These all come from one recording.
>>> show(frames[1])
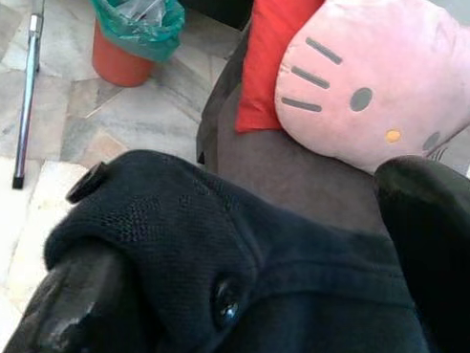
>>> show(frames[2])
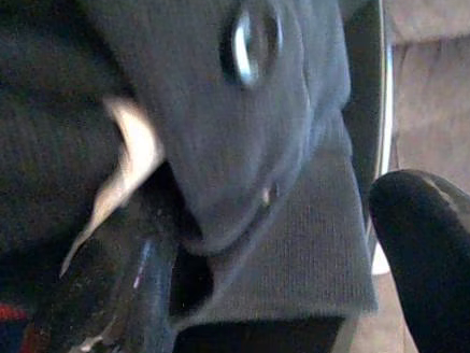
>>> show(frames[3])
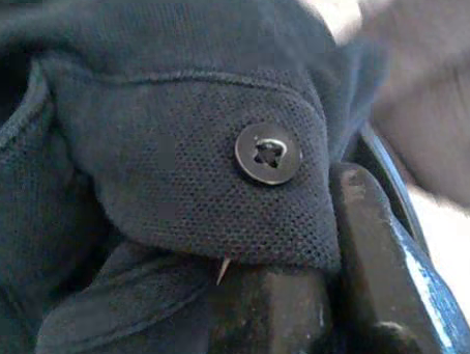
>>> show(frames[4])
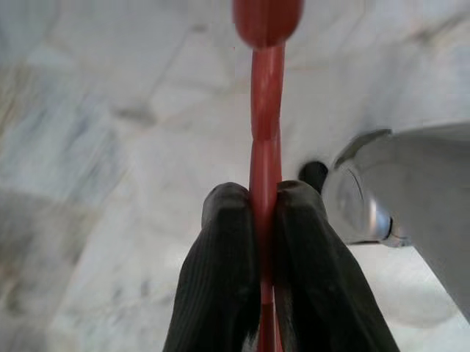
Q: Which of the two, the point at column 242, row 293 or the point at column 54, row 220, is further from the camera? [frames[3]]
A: The point at column 54, row 220
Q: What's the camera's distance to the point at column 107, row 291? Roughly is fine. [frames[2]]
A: 60 mm
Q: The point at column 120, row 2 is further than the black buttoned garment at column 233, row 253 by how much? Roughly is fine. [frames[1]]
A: 1103 mm
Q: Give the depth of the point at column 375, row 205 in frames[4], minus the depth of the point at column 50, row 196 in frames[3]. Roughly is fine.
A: 141 mm
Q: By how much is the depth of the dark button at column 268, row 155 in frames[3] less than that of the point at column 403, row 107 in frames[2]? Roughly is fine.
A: 711 mm
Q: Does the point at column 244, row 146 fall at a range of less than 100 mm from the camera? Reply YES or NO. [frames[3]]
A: YES
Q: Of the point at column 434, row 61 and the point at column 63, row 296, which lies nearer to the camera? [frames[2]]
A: The point at column 63, row 296
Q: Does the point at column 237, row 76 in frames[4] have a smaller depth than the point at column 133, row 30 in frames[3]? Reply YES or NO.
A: NO
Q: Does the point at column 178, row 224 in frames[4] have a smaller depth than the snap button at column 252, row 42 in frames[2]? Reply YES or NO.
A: NO
